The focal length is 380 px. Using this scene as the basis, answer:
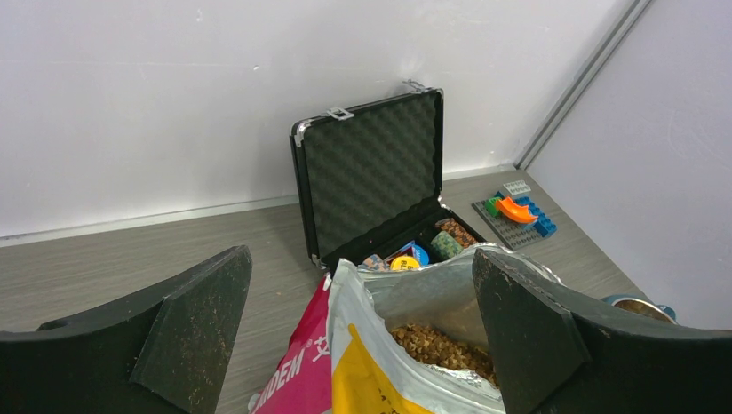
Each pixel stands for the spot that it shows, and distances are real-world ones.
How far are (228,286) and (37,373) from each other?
0.073m

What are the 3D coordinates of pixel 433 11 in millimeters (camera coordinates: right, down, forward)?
(99, -284, 556)

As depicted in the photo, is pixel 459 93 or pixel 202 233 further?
pixel 459 93

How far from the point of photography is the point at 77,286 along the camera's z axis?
47.4cm

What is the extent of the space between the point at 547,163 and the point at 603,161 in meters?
0.134

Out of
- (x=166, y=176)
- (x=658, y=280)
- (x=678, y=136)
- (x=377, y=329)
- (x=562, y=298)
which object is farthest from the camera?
(x=658, y=280)

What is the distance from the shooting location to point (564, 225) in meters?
0.858

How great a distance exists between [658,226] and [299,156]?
727mm

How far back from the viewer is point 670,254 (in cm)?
74.0

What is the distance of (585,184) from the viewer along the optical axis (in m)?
0.868

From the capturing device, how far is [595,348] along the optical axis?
2.79 inches

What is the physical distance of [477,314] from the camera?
0.344 meters

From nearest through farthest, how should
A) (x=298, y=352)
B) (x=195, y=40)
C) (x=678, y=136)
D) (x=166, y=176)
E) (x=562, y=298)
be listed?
(x=562, y=298) → (x=298, y=352) → (x=195, y=40) → (x=166, y=176) → (x=678, y=136)

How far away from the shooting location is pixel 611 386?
2.60 inches

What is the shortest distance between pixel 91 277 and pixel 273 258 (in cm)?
23.2

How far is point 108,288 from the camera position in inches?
19.05

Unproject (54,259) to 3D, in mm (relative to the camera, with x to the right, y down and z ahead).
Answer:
(-401, 68, 490)

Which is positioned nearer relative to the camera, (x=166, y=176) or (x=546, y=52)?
(x=166, y=176)

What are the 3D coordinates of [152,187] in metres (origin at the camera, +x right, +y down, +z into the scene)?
(-0.308, -0.027, 0.551)

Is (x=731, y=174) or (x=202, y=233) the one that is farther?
(x=731, y=174)

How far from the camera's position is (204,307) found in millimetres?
108

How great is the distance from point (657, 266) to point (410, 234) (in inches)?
20.80

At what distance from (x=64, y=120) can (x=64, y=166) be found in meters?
0.068
